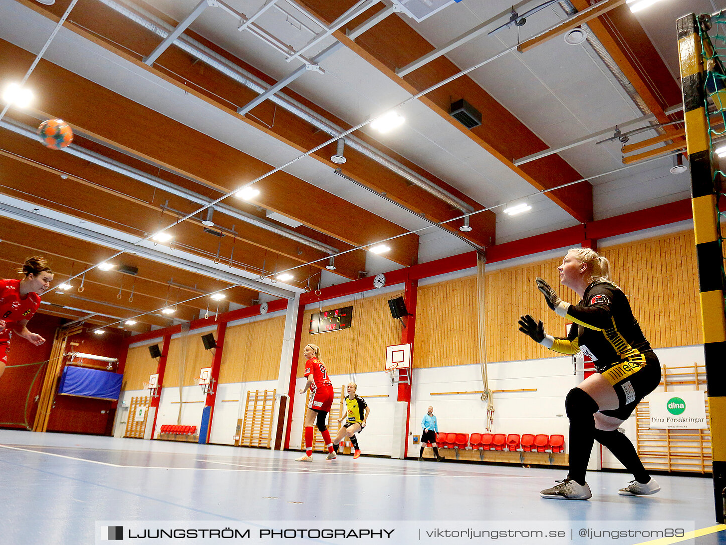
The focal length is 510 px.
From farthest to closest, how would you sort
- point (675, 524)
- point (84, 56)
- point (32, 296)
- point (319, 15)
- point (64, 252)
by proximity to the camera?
point (64, 252)
point (84, 56)
point (319, 15)
point (32, 296)
point (675, 524)

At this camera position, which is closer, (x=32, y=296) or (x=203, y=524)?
(x=203, y=524)

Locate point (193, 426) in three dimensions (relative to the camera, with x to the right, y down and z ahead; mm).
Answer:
(-7795, 7124, 24060)

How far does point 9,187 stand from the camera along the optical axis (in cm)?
1361

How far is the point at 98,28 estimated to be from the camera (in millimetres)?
8218

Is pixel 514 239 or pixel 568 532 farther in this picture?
pixel 514 239

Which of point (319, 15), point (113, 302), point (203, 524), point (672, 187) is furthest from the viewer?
point (113, 302)

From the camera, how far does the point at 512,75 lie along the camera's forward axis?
9648mm

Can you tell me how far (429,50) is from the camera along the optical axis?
29.4 feet

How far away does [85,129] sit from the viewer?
10.4 metres

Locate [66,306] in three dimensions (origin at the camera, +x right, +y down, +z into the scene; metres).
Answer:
(-14.54, 1.67, 26.01)

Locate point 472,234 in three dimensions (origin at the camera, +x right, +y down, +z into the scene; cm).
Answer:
(315, -110, 1439)

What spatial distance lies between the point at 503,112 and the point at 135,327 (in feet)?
88.1

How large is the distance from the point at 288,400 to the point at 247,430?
3.27m

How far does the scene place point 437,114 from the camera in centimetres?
1062

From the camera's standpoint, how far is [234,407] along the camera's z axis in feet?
74.0

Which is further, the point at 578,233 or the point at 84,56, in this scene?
the point at 578,233

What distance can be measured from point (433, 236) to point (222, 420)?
1301 cm

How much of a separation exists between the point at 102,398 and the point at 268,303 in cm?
1476

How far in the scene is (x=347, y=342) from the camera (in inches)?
738

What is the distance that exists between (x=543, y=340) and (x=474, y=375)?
37.7 feet

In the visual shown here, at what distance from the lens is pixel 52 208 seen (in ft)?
47.8

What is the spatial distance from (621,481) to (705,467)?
5.25 m
